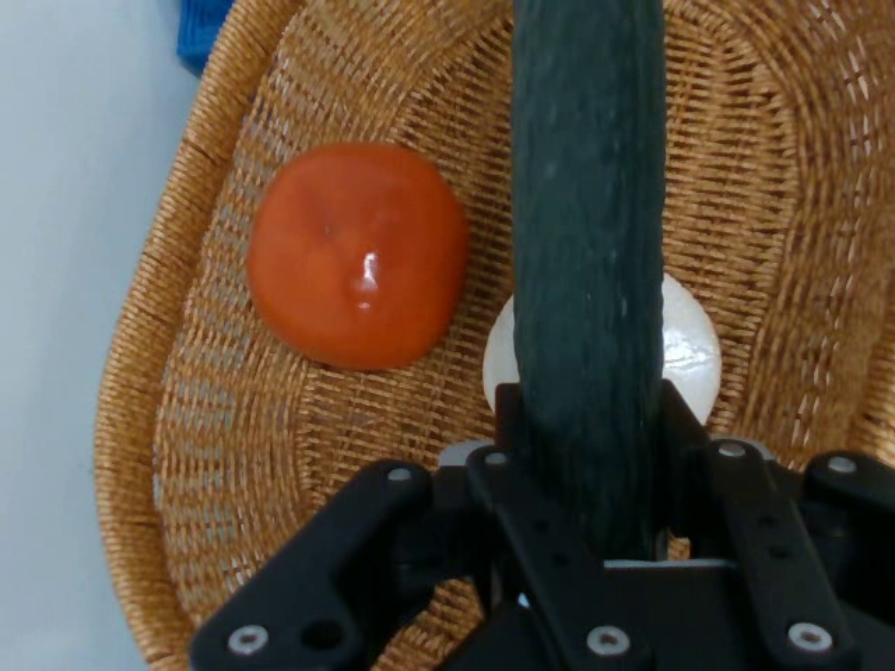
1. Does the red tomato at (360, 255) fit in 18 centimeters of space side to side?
yes
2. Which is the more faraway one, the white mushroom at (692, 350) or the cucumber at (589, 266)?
the white mushroom
